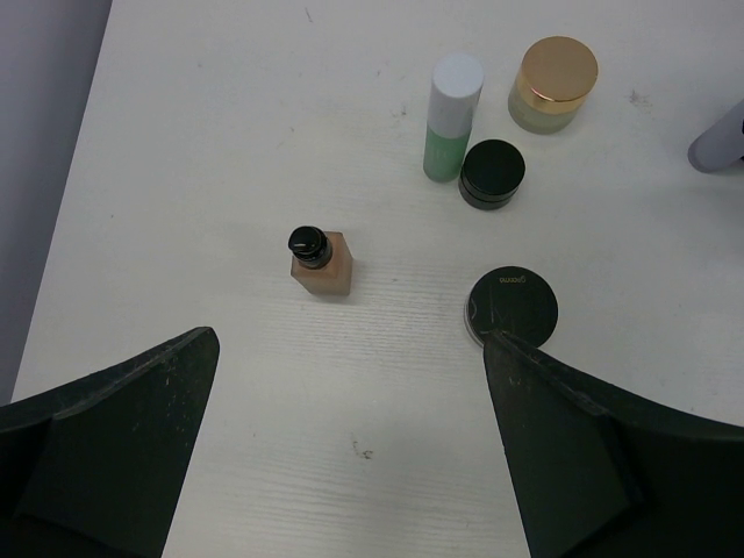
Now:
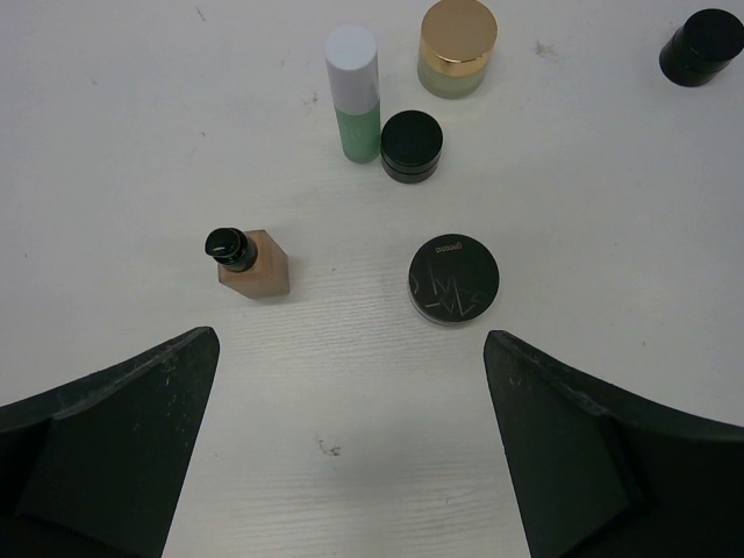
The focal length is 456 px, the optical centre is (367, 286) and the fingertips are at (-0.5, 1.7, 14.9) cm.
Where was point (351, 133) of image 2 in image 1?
[437, 153]
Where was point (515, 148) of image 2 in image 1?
[594, 192]
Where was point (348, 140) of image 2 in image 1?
[432, 159]
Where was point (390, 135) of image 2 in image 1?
[473, 160]
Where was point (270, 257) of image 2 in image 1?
[341, 259]
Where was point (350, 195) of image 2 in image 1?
[423, 211]
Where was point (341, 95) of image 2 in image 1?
[437, 118]
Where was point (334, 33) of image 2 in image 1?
[445, 59]
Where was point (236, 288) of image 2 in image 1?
[303, 283]
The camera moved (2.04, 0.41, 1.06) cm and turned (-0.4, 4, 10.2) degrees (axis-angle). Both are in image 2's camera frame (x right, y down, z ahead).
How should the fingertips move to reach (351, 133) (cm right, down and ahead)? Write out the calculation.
Match in image 1: (437, 153)
Lens distortion: small
With the camera's turn undone = (437, 153) rotated by (0.4, -4, -10.2) degrees = (380, 143)
Shift in x = 380 - 351 = 29 px
Pixels from centre = 380 - 367 = 13 px
Depth = (focal length × move right - pixels from centre × move ahead) / shift = (456 × 2.04 - 13 × 1.06) / 29 = (930.24 - 13.78) / 29 = 916.46 / 29 = 31.6 cm
Right of the camera = (x - centre x) × depth / focal length = (351 - 367) × 31.6 / 456 = -1.1 cm
Down from the camera = (y - centre y) × depth / focal length = (133 - 286) × 31.6 / 456 = -10.6 cm
Offset = (right, down, depth) - fingertips = (-1.1, -10.6, 31.6) - (-0.5, 1.7, 14.9) = (-0.6, -12.3, 16.7) cm
Between the fingers? no
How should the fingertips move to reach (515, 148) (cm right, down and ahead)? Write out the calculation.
Match in image 1: (594, 192)
Lens distortion: small
With the camera's turn undone = (594, 192) rotated by (0.4, -4, -10.2) degrees = (536, 157)
Shift in x = 536 - 515 = 21 px
Pixels from centre = 536 - 367 = 169 px
Depth = (focal length × move right - pixels from centre × move ahead) / shift = (456 × 2.04 - 169 × 1.06) / 21 = (930.24 - 179.14) / 21 = 751.1 / 21 = 35.8 cm
Right of the camera = (x - centre x) × depth / focal length = (515 - 367) × 35.8 / 456 = 11.6 cm
Down from the camera = (y - centre y) × depth / focal length = (148 - 286) × 35.8 / 456 = -10.8 cm
Offset = (right, down, depth) - fingertips = (11.6, -10.8, 35.8) - (-0.5, 1.7, 14.9) = (12.1, -12.5, 20.9) cm
Between the fingers? no
